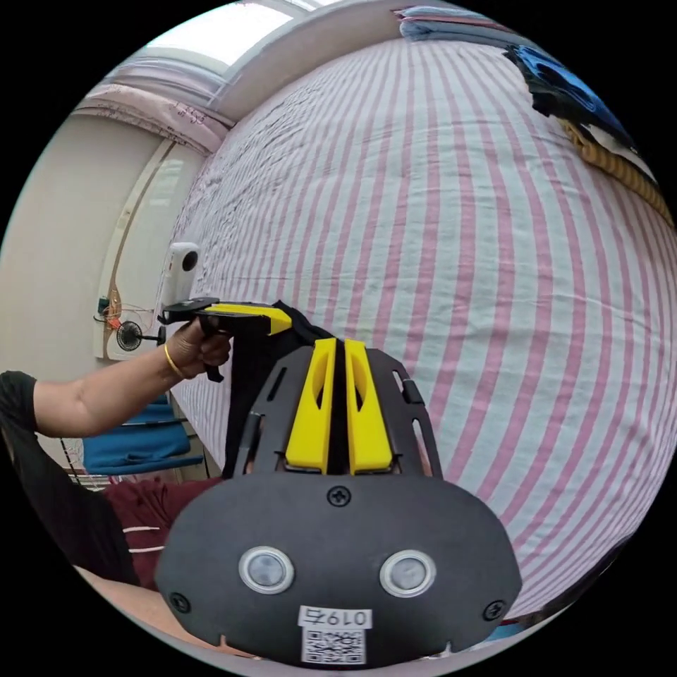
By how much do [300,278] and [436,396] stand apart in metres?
0.24

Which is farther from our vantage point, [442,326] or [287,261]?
[287,261]

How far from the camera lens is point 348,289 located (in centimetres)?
23.8

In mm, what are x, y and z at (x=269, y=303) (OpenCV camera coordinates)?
(-125, -70, 327)

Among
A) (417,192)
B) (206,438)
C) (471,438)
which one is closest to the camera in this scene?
(471,438)

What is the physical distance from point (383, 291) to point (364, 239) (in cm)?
7.8

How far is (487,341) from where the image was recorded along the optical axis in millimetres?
148

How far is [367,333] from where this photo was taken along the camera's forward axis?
0.719 ft

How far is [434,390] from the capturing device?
174mm

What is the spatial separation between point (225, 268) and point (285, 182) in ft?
0.89

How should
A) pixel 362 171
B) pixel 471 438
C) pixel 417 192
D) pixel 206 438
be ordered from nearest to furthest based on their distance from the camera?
1. pixel 471 438
2. pixel 417 192
3. pixel 362 171
4. pixel 206 438

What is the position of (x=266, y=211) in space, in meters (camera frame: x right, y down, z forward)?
(-0.169, -0.298, 0.369)

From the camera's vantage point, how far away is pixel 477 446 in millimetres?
142

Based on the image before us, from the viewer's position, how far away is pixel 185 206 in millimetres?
1093

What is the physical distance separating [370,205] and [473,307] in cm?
18.6

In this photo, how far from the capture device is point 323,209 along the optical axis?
0.27 meters

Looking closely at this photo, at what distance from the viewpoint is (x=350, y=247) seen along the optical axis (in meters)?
0.24

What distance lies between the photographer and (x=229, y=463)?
13.34 inches

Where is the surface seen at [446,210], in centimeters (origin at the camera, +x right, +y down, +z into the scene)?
(11.5, -14.5, 16.8)

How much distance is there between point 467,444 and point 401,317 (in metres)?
0.14

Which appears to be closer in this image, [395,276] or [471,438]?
[471,438]

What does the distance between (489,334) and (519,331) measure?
1.14 inches

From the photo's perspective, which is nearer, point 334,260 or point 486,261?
point 486,261
